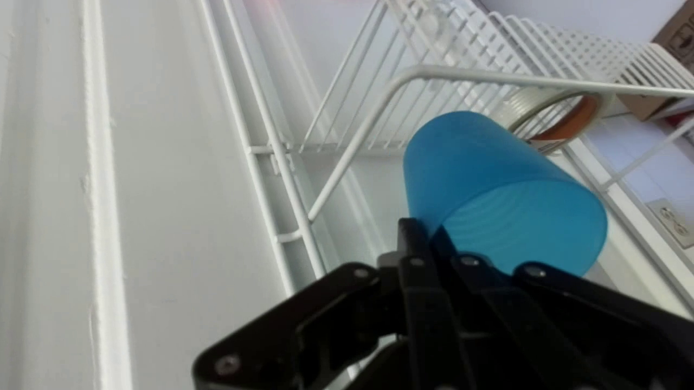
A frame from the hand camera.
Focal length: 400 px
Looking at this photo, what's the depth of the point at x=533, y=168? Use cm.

15.2

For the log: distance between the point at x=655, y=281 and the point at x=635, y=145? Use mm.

846

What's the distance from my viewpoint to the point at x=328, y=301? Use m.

0.105

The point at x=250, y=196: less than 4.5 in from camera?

no

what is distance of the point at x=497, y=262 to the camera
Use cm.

18.1

